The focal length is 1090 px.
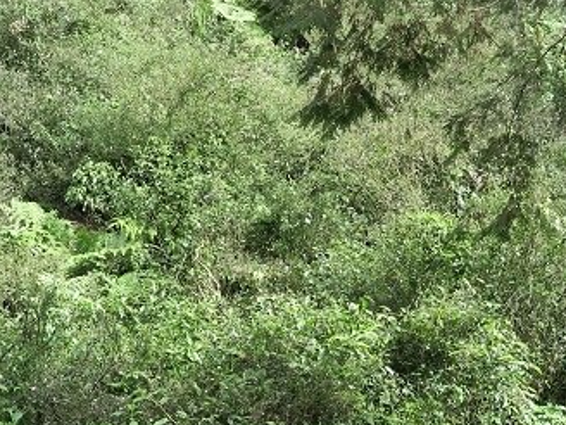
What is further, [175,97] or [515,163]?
[175,97]

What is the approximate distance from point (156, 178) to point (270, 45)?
315cm

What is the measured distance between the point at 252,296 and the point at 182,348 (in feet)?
9.96

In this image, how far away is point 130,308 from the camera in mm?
7866

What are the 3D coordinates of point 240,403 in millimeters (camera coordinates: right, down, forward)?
(-231, 1043, 5923)

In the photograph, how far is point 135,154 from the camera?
1110 cm

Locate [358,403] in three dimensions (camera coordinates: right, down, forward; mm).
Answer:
(422, 1070, 6072)

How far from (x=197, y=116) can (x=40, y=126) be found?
1.65 m

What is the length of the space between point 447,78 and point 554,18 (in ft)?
12.7

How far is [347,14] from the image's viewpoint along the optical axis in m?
5.58

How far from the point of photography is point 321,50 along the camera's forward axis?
5.27 metres

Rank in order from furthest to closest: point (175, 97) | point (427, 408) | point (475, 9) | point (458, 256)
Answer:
point (175, 97)
point (458, 256)
point (427, 408)
point (475, 9)

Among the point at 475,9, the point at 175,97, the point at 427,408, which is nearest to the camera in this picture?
the point at 475,9

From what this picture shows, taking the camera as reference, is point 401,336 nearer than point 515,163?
No

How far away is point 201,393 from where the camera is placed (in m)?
6.02

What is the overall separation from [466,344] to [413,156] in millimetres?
3921

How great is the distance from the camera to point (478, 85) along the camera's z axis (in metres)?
11.9

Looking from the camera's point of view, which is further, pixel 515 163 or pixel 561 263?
pixel 561 263

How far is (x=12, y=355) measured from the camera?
20.8ft

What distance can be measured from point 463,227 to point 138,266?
2.91 metres

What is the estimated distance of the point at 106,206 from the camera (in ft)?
35.8

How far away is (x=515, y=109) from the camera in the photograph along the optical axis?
219 inches

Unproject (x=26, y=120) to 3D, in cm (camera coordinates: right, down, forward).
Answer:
(-272, -97, 1177)
